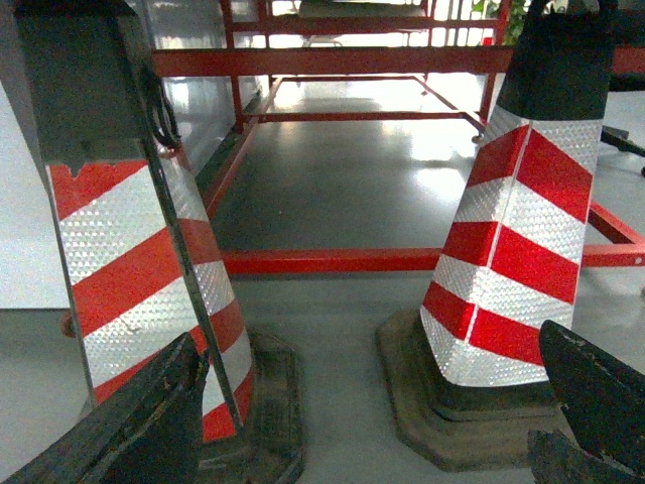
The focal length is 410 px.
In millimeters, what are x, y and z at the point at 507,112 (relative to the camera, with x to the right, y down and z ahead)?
(225, -178, 517)

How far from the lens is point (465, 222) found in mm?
615

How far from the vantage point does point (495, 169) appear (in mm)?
538

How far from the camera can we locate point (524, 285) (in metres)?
0.571

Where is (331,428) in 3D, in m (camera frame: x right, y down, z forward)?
(-0.001, 0.298, 0.682)

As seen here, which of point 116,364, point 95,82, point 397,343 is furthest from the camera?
point 397,343

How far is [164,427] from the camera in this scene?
0.249 feet

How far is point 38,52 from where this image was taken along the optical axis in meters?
0.346

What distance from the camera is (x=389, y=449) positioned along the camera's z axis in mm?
649

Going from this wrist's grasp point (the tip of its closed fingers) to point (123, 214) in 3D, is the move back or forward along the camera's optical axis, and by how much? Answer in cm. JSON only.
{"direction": "forward", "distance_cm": 30.9}

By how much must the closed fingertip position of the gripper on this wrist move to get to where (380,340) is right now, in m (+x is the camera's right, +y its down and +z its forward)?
(0.091, 0.159, 0.729)

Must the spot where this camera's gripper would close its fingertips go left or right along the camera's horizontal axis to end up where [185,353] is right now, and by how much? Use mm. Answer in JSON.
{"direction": "left", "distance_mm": 41}

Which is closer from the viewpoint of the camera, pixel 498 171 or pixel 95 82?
pixel 95 82

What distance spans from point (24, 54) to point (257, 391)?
53.5 cm

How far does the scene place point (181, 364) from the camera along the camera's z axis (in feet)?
0.285

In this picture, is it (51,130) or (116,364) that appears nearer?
(51,130)

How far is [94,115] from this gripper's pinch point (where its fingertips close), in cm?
38.2

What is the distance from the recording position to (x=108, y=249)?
0.421m

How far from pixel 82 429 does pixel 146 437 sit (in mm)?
12

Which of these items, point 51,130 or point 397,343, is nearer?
point 51,130

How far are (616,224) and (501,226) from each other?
0.665 meters

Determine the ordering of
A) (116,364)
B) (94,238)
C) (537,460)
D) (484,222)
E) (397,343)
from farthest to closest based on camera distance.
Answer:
(397,343) → (484,222) → (116,364) → (94,238) → (537,460)

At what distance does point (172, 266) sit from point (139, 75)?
19.2 centimetres

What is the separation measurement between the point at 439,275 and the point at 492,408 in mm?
232

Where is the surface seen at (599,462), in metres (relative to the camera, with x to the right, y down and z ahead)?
(0.054, 0.043, 0.081)

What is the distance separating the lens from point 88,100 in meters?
0.365

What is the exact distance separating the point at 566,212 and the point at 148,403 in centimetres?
57.3
